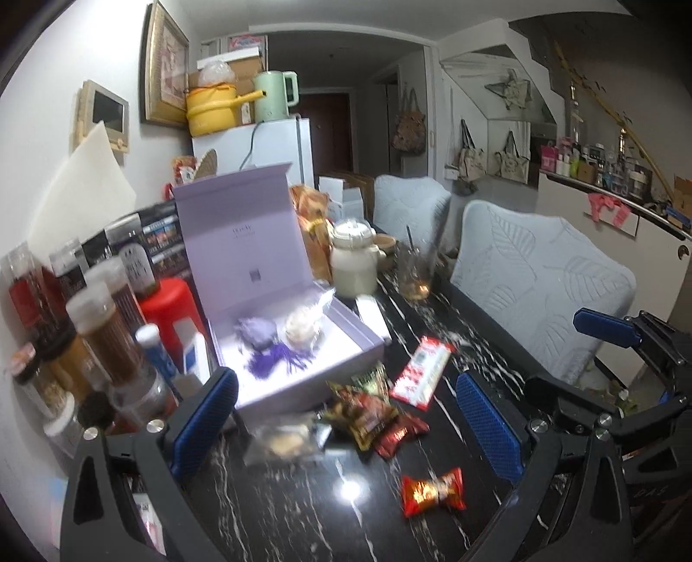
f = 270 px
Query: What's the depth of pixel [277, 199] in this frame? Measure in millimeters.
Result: 483
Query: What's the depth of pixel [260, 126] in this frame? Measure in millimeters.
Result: 905
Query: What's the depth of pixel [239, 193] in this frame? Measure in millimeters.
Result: 446
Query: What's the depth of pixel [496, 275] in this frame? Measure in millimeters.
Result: 528
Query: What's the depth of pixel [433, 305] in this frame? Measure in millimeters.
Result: 532
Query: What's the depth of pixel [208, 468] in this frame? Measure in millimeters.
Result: 247
